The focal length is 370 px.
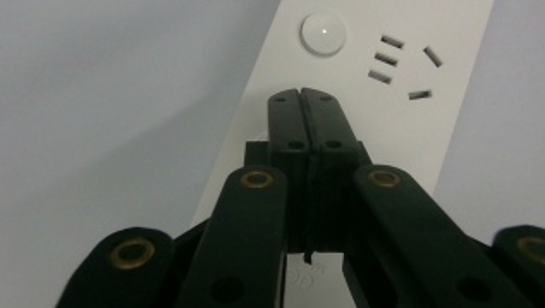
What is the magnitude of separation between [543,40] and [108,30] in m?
0.18

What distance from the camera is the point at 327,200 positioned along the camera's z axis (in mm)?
83

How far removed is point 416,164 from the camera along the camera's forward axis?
119mm

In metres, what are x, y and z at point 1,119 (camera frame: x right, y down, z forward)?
(-0.103, -0.013, 0.141)

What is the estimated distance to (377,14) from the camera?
0.12 metres

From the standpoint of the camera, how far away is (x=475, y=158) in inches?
5.97

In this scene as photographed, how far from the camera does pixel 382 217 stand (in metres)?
0.07

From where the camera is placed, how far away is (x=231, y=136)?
104mm

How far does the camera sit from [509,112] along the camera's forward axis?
154mm

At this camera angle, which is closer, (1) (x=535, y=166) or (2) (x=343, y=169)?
(2) (x=343, y=169)

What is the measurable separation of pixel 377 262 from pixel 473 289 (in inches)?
0.72

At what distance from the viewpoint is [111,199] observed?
0.14 metres

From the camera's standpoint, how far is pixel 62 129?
0.466ft

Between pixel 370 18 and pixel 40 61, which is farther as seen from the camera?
pixel 40 61

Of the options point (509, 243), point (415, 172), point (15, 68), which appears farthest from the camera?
point (15, 68)

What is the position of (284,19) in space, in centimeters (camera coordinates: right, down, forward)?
(0.4, -4.4, 12.0)

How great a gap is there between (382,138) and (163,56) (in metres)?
0.09

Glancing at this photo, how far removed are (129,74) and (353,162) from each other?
0.10 meters

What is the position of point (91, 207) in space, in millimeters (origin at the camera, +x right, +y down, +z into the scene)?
(-67, 20, 140)

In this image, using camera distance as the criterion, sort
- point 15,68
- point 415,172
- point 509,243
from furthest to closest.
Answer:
point 15,68, point 415,172, point 509,243

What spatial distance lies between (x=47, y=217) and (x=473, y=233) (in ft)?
0.54

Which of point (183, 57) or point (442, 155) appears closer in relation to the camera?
point (442, 155)

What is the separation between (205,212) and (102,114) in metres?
0.07
